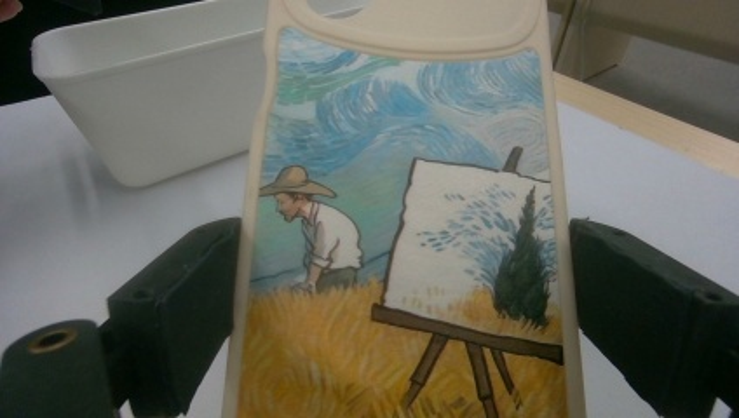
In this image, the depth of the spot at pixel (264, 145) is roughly 0.082 metres.
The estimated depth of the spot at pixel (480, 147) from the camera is 0.081 metres.
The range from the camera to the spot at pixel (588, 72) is 1.820 metres.
